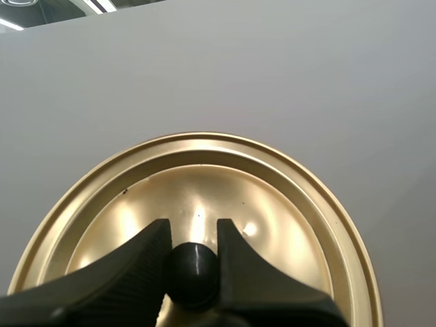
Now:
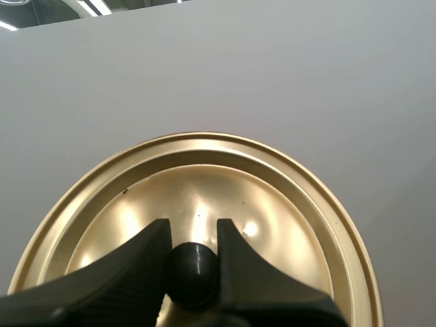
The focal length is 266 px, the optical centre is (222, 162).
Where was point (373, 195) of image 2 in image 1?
[384, 189]
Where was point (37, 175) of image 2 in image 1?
[47, 172]
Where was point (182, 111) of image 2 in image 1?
[189, 106]
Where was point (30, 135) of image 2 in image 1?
[40, 134]
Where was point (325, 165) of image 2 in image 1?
[334, 159]
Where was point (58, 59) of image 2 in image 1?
[65, 57]
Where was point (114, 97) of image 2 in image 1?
[121, 93]
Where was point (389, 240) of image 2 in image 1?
[400, 234]
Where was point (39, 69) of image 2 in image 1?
[47, 67]
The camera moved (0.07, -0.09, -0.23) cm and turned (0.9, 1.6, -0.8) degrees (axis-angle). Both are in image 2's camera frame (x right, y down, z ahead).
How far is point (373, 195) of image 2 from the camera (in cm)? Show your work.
Match in image 1: (384, 189)
Lens distortion: small
Corrected for the turn = (384, 189) rotated by (-0.9, -1.6, 0.8) degrees = (374, 195)
Disparity in x = 374 − 373 = 1 px, too small to triangulate
Depth by eye ≈ 51.2 cm
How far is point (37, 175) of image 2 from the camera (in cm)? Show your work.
Match in image 1: (47, 172)
Lens distortion: small
Corrected for the turn = (47, 172) rotated by (-0.9, -1.6, 0.8) degrees = (36, 174)
Disparity in x = 36 − 37 = -1 px, too small to triangulate
Depth by eye ≈ 43.5 cm
